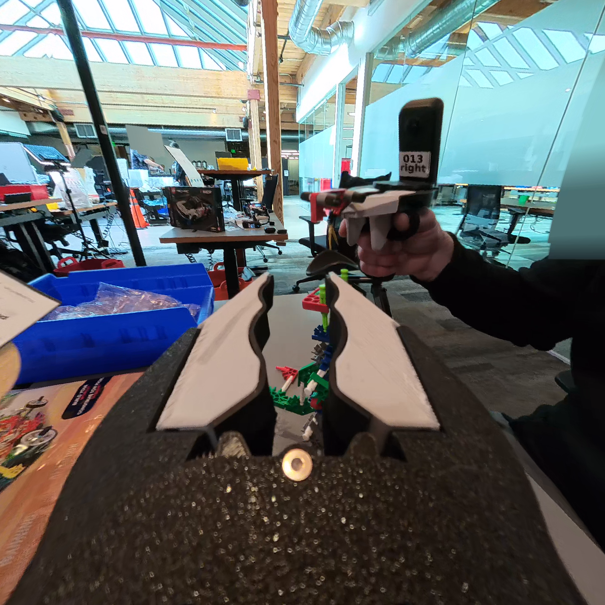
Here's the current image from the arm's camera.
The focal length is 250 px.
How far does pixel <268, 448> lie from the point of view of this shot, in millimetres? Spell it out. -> two hundred seventy-six millimetres
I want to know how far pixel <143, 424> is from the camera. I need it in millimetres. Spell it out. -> sixty-two millimetres
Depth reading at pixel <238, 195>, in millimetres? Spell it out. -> two thousand five hundred seventy millimetres
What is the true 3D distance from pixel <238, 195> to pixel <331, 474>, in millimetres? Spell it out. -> two thousand eight hundred thirty-four millimetres
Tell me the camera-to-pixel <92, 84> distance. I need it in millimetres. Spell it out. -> one thousand thirty-three millimetres
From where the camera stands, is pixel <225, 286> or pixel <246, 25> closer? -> pixel <225, 286>
